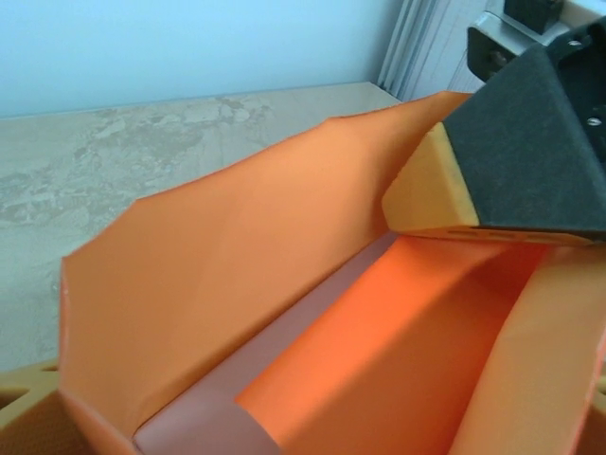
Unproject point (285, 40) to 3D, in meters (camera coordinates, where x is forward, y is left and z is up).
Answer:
(0.659, 0.025, 0.331)

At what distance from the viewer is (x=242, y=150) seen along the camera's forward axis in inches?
18.78

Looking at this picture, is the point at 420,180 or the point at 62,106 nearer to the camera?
the point at 420,180

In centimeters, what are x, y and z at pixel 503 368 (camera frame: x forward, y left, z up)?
(8.4, -4.7, -3.3)

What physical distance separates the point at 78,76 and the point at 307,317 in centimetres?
56.0

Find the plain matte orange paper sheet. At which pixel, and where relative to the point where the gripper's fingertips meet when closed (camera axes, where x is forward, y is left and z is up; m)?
[237, 275], offset (0.005, 0.017, 0.021)

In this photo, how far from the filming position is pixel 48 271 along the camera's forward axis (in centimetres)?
29.2

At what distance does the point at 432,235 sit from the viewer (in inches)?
4.83

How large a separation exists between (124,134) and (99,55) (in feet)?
0.479

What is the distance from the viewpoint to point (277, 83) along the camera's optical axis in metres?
0.711

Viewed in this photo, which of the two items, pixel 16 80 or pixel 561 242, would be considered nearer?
pixel 561 242

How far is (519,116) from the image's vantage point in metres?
0.104

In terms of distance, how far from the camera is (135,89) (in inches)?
22.14

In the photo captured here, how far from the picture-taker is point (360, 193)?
129 millimetres

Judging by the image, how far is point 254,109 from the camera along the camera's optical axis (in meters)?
0.569

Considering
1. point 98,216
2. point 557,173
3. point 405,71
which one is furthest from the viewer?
point 405,71

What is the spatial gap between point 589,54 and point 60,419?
162 millimetres

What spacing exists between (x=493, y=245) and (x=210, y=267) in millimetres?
93
